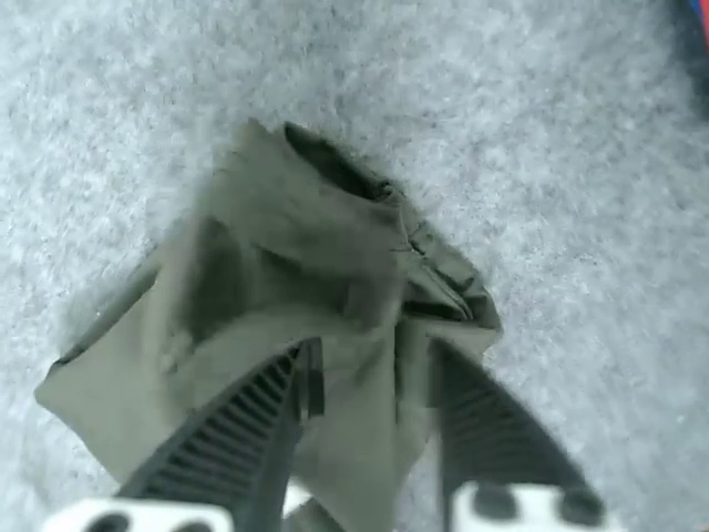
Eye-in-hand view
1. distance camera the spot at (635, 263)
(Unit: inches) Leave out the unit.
8
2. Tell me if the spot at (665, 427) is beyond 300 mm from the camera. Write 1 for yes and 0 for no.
0
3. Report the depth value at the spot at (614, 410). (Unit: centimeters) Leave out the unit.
21
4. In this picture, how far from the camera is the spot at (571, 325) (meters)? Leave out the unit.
0.20
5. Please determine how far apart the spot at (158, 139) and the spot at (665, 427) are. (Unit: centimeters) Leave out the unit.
24
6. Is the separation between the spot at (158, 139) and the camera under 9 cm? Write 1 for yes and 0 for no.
0
